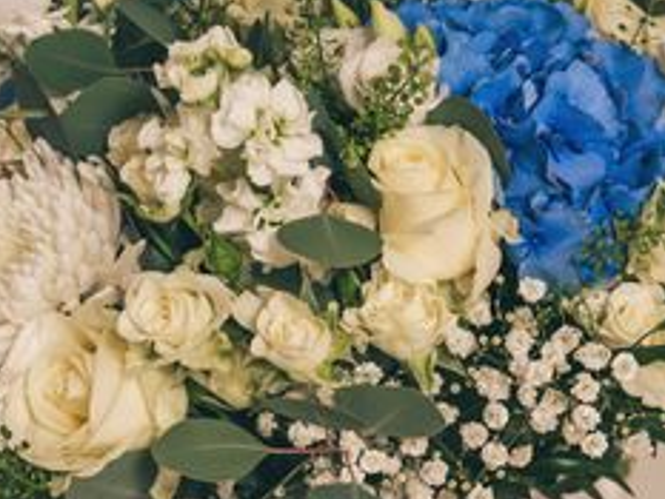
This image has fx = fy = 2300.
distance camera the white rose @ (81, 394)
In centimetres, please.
75.3 cm
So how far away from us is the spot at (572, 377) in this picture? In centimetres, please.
79.0 cm
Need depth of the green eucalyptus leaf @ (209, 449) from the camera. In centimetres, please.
75.8 cm
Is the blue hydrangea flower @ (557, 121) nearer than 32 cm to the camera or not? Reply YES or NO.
NO
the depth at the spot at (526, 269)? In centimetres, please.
77.2 cm
